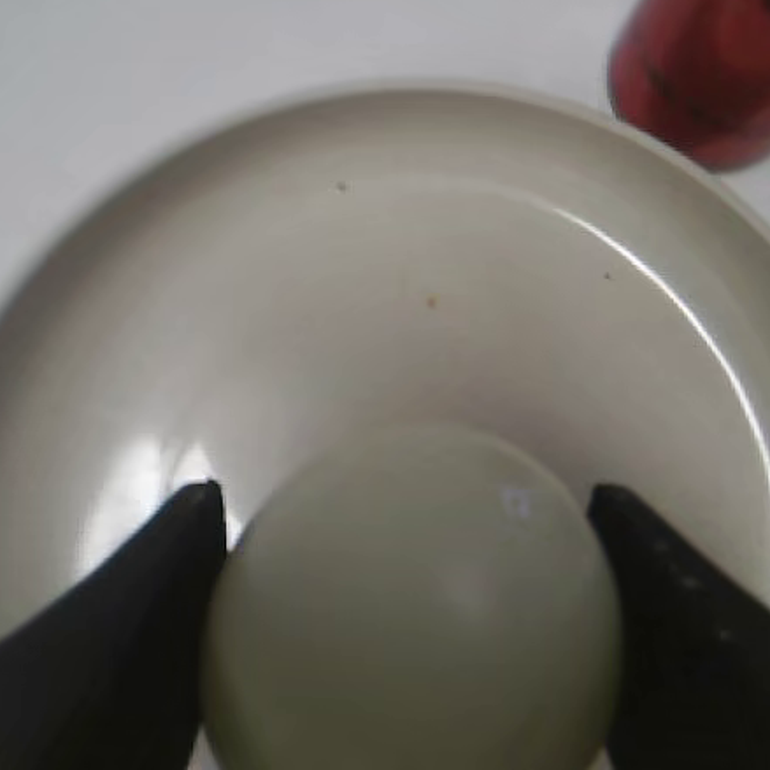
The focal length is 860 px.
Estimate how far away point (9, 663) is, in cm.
7.6
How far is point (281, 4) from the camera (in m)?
0.23
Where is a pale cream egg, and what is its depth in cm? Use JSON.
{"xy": [413, 613], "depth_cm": 9.0}
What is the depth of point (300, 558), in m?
0.10
